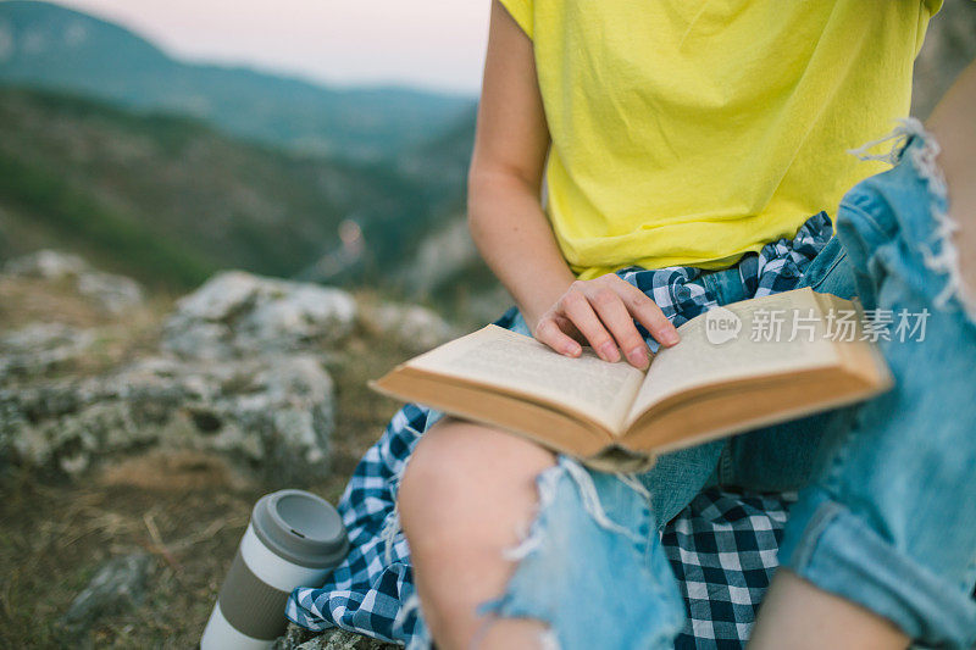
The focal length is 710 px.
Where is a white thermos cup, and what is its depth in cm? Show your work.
Pixel: (275, 568)
Edge pixels: (220, 649), (321, 499)
Span in the image = √((321 - 220)² + (649 - 499)²) = 181 px
Real span ≈ 13.9 cm
Depth = focal length × real span / span in the image = 710 × 13.9 / 181 = 54.5 cm
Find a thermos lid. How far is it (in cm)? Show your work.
Pixel: (300, 528)
Edge pixels: (255, 504), (345, 551)
Span in the image = √((345 - 255)² + (551 - 504)²) = 102 px
Real span ≈ 8.1 cm
Depth = focal length × real span / span in the image = 710 × 8.1 / 102 = 56.4 cm
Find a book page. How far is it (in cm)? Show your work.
Pixel: (539, 372)
Edge pixels: (408, 362), (635, 394)
Span in the image = √((635 - 408)² + (394 - 362)²) = 229 px
Real span ≈ 12.5 cm
Depth = focal length × real span / span in the image = 710 × 12.5 / 229 = 38.8 cm
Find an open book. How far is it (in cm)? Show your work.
Pixel: (663, 395)
Edge pixels: (370, 384), (882, 359)
Span in the image = √((882 - 370)² + (384 - 359)²) = 513 px
Real span ≈ 25.7 cm
Depth = focal length × real span / span in the image = 710 × 25.7 / 513 = 35.6 cm
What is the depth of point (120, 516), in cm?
78.6
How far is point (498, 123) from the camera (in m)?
0.611
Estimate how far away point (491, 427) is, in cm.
37.5
